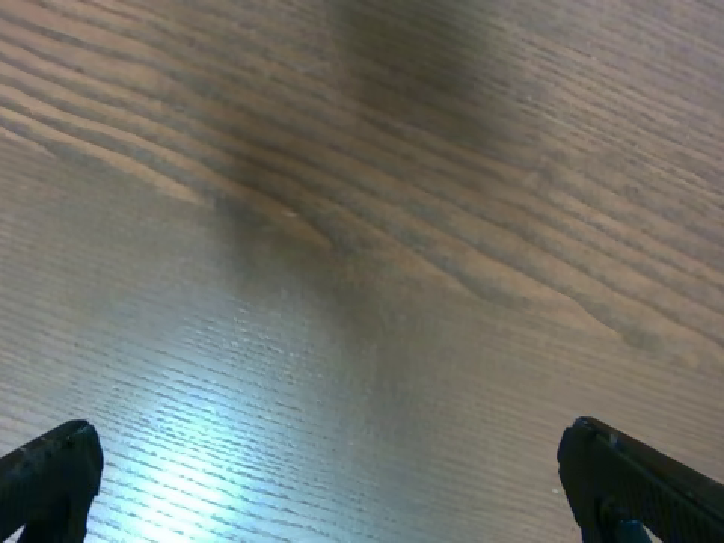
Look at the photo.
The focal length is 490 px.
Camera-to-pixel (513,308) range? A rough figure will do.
approx. 255 mm
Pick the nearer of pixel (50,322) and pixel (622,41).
pixel (50,322)
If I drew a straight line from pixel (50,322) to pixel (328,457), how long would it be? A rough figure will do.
approx. 145 mm
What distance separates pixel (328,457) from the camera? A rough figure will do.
approx. 237 mm
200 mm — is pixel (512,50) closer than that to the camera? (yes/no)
no
